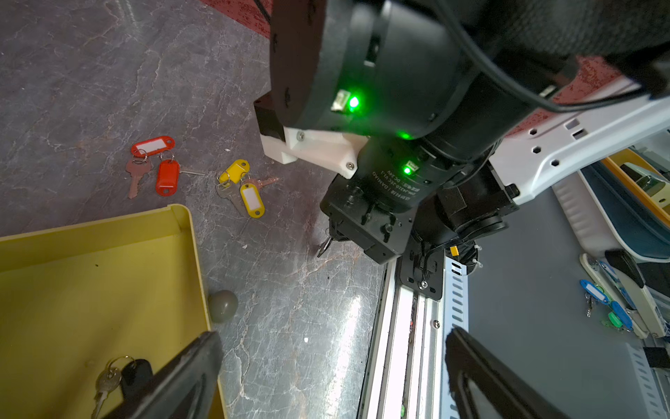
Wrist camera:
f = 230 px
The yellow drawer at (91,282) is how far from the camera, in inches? I'd say 9.0 inches.
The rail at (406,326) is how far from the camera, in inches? I'd say 12.3 inches.
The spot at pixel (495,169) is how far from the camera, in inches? I'd say 9.9 inches.
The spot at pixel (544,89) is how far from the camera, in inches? I'd say 3.6 inches.
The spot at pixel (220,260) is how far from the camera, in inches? I'd say 10.9 inches.
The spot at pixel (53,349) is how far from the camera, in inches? I'd say 7.9 inches.
